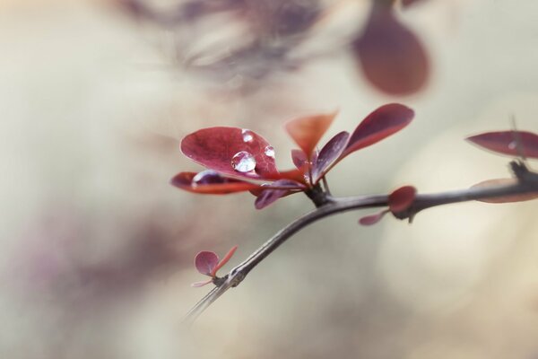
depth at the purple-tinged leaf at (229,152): 15 cm
